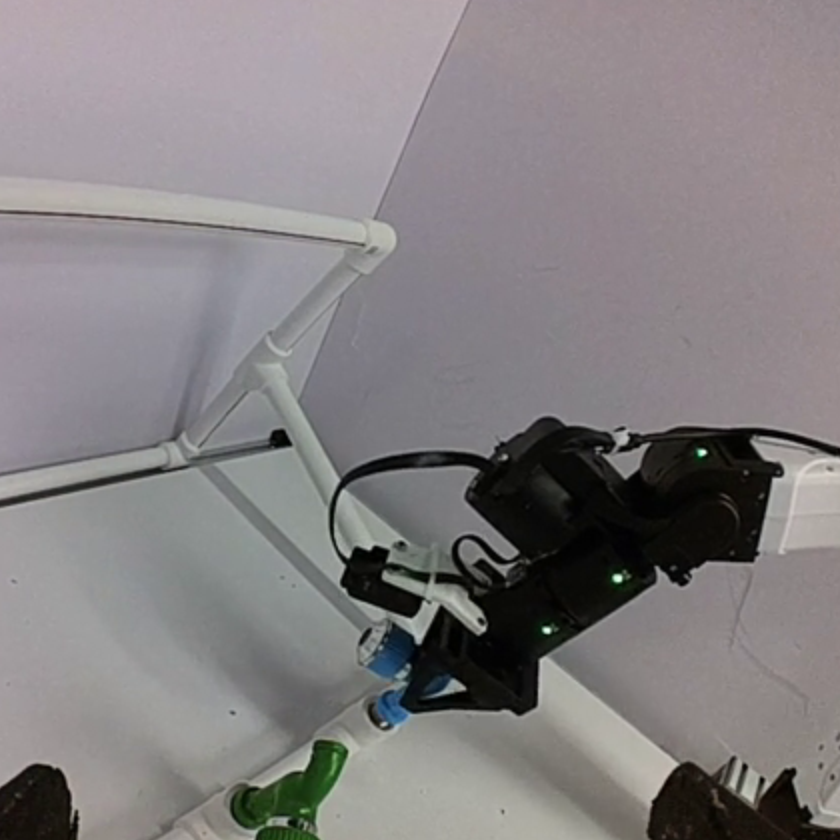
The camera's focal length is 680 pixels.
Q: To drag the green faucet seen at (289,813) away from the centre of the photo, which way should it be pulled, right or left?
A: left
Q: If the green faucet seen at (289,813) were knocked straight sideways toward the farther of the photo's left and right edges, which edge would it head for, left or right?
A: right
